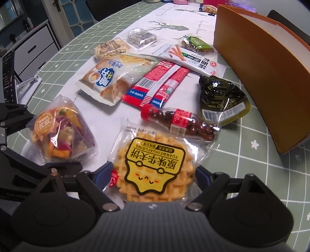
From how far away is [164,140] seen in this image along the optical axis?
13.8 centimetres

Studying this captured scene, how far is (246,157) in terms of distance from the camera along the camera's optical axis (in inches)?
6.23

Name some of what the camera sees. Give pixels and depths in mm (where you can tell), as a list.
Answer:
- dark green pouch (221,97): 184 mm
- orange box (261,77): 165 mm
- carrot-stick pack (193,58): 246 mm
- waffle pack (155,166): 121 mm
- phone stand (28,82)

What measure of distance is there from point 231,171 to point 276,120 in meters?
0.105

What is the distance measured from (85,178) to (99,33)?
1.672 feet

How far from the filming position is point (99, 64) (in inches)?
9.03

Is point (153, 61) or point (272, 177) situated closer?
point (272, 177)

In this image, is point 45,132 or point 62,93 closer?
point 45,132

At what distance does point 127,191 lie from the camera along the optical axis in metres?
0.116

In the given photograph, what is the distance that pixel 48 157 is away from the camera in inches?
5.25

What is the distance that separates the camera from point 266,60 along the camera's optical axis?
0.468 ft

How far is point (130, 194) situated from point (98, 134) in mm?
109

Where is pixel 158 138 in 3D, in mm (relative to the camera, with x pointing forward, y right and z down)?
(139, 6, 8)

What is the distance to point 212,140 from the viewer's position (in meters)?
0.160

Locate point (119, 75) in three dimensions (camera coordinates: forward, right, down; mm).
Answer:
(210, -51, -85)

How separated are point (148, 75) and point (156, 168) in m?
0.166

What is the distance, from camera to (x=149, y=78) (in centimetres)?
22.6

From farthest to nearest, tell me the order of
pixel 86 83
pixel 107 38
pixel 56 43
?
pixel 56 43, pixel 107 38, pixel 86 83
